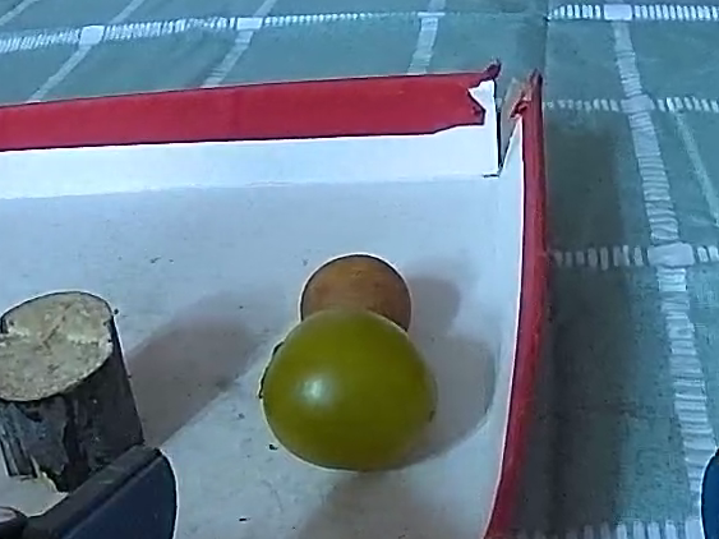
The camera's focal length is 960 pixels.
(1) Picture-wise, does getting the small brown fruit near <346, 284> to the green fruit near <346, 387> require moving it down or up?
Solution: down
(2) Is the green fruit near <346, 387> less than 7 cm wide? (yes/no)
Solution: yes
